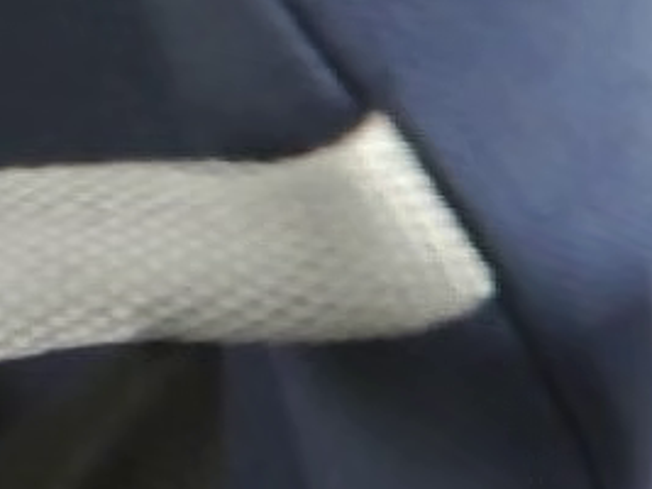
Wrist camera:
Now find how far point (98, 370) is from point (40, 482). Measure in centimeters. Just about 1.7 cm.
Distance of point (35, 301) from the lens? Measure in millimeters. 106 mm or so.
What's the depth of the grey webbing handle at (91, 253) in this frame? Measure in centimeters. Roughly 10.6 cm.
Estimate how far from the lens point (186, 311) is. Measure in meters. Approximately 0.107 m.
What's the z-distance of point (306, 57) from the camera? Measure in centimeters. Somewhere near 10.1 cm.
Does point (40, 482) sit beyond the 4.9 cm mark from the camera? yes
